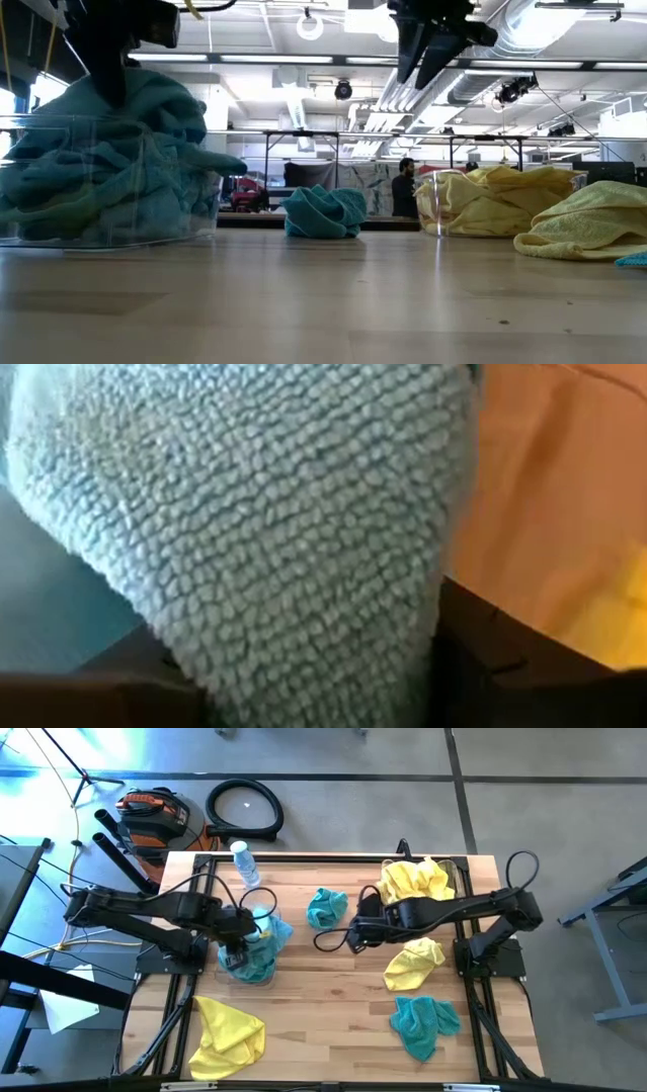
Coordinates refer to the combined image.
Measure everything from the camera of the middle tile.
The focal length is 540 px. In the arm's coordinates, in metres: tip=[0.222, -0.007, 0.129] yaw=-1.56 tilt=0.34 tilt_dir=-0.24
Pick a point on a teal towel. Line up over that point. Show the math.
Teal towel: at (233, 454)
Going straight down, the gripper lands at: (319, 569)
Gap right in the image ~ -0.018 m
Gap up in the image ~ 0.022 m
Image right, in the arm's axes = (cos(yaw), sin(yaw)) = (cos(-1.56), sin(-1.56)) = (0.011, -1.000)
Image up, in the arm's axes = (-sin(yaw), cos(yaw)) = (1.000, 0.011)
Move = gap right * image right + gap up * image up = -0.018 * (0.011, -1.000) + 0.022 * (1.000, 0.011) = (0.022, 0.018) m
New position = tip + move = (0.222, -0.007) + (0.022, 0.018) = (0.244, 0.011) m
Length of the move = sqrt(0.022**2 + 0.018**2) = 0.028 m
Already lined up (within 0.02 m)? 0.028 >= 0.02, so no
